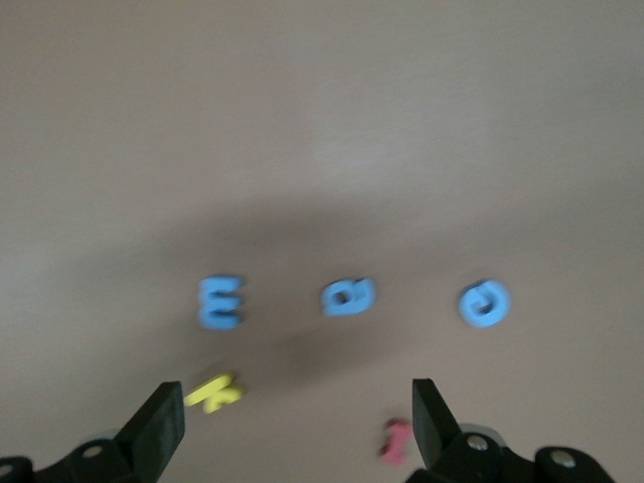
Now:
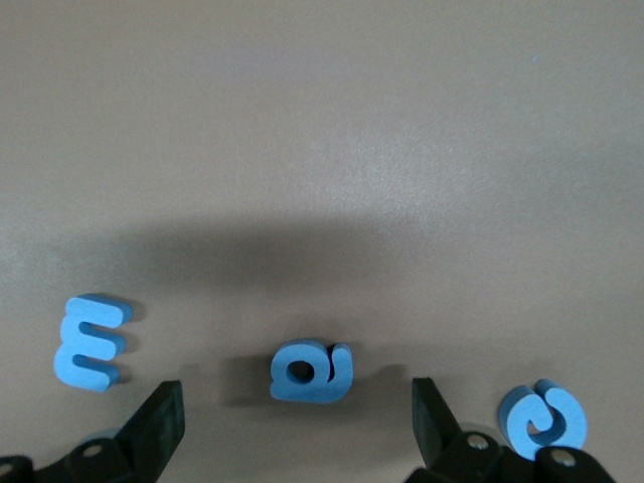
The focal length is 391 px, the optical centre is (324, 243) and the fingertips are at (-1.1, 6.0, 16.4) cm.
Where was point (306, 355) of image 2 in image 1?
[343, 288]
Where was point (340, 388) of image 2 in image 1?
[366, 303]
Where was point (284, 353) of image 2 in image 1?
[330, 289]
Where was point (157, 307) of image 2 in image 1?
[254, 274]
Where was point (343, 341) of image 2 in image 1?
[363, 276]
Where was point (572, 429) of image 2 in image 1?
[498, 302]
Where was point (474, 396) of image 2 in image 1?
[441, 294]
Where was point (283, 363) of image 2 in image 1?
[329, 295]
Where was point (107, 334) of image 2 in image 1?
[227, 296]
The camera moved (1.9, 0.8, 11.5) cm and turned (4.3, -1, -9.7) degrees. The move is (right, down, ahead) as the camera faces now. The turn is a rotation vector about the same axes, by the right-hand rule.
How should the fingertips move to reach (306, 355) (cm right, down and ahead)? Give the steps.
Match in image 1: (343, 288)
Lens distortion: small
With the camera's turn undone = (343, 288) rotated by (-4.3, 1, 9.7) degrees = (340, 321)
Shift in x = 340 - 306 = 34 px
Pixels from centre = 340 - 324 = 16 px
Depth = (focal length * move right - pixels from centre * move ahead) / shift = (391 * 1.9 - 16 * 11.5) / 34 = (742.9 - 184) / 34 = 558.9 / 34 = 16.4 cm
Right of the camera = (x - centre x) * depth / focal length = (306 - 324) * 16.4 / 391 = -0.8 cm
Down from the camera = (y - centre y) * depth / focal length = (355 - 243) * 16.4 / 391 = 4.7 cm
From the fingertips = (right, down, depth) - fingertips = (-0.8, 4.7, 16.4) - (-1.1, 6.0, 16.4) = (0.3, -1.3, 0.0) cm
Between the fingers? maybe
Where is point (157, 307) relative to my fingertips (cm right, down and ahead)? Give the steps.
Match in image 1: (254, 274)
Lens distortion: small
With the camera's turn undone = (254, 274) rotated by (-4.3, 1, 9.7) degrees = (254, 292)
Shift in x = 254 - 157 = 97 px
Pixels from centre = 254 - 324 = -70 px
Depth = (focal length * move right - pixels from centre * move ahead) / shift = (391 * 1.9 - (-70) * 11.5) / 97 = (742.9 - (-805)) / 97 = 1547.9 / 97 = 16.0 cm
Right of the camera = (x - centre x) * depth / focal length = (157 - 324) * 16.0 / 391 = -6.8 cm
Down from the camera = (y - centre y) * depth / focal length = (307 - 243) * 16.0 / 391 = 2.6 cm
From the fingertips = (right, down, depth) - fingertips = (-6.8, 2.6, 16.0) - (-1.1, 6.0, 16.4) = (-5.7, -3.4, -0.4) cm
Between the fingers? no
